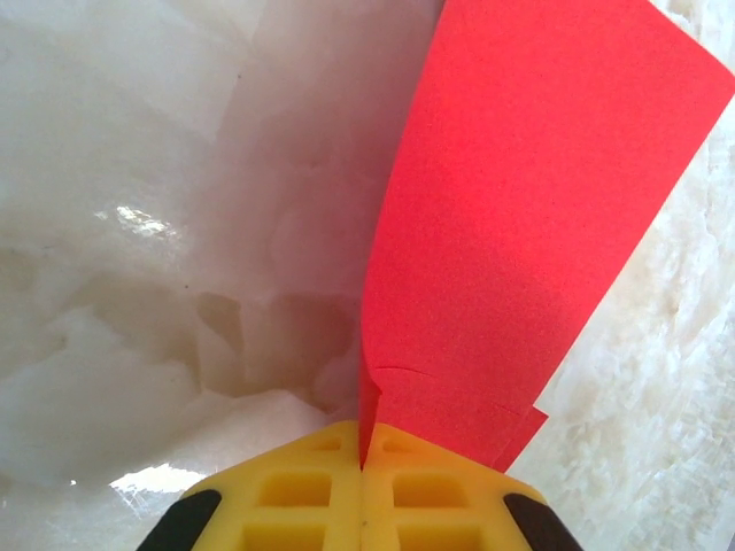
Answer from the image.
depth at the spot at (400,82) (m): 0.102
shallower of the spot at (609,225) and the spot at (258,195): spot at (258,195)
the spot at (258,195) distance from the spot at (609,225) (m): 0.109
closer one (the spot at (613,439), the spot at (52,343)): spot at (52,343)
